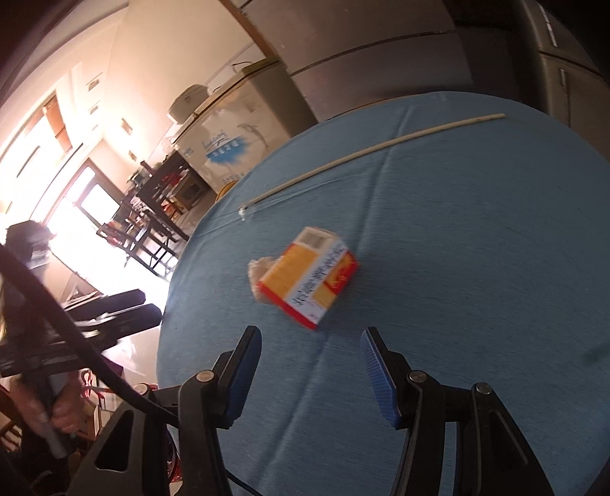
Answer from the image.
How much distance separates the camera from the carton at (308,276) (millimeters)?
Around 192 millimeters
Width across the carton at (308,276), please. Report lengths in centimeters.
Around 6.3 centimeters
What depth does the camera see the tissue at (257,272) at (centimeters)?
Around 23.6 centimeters
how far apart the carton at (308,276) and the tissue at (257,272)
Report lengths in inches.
Around 2.7 inches
